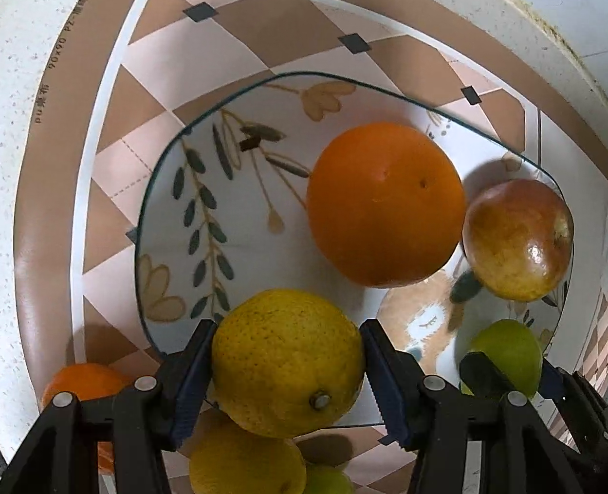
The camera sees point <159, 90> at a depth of 4 inches.
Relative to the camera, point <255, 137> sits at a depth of 4 inches.
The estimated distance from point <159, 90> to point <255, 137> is 2 inches.
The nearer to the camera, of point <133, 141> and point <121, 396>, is point <121, 396>.
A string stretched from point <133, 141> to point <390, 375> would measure 5 inches.
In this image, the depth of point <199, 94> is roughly 5 inches.
